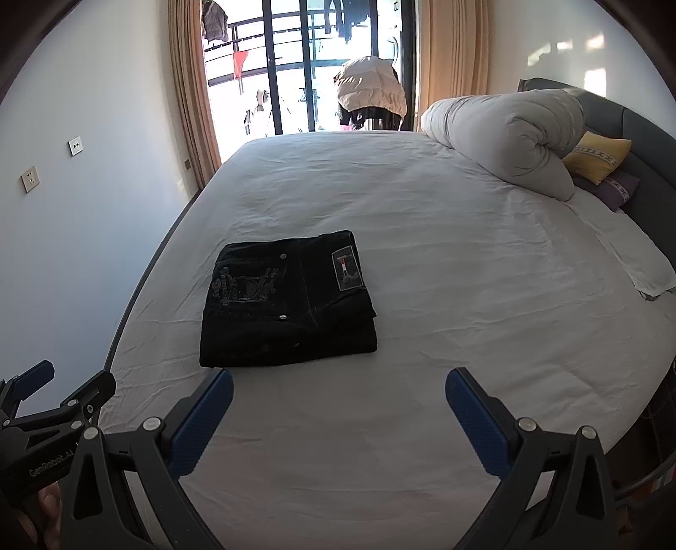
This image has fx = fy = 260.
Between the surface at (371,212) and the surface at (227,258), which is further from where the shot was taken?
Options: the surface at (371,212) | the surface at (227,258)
the surface at (371,212)
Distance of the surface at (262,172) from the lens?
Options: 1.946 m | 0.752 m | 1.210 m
0.752 m
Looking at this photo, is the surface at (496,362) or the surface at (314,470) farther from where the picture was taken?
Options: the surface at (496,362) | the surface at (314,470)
the surface at (496,362)
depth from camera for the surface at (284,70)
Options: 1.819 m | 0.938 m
1.819 m
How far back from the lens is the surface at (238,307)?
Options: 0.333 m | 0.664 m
0.333 m
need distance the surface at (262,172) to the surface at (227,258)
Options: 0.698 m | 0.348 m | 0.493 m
0.493 m
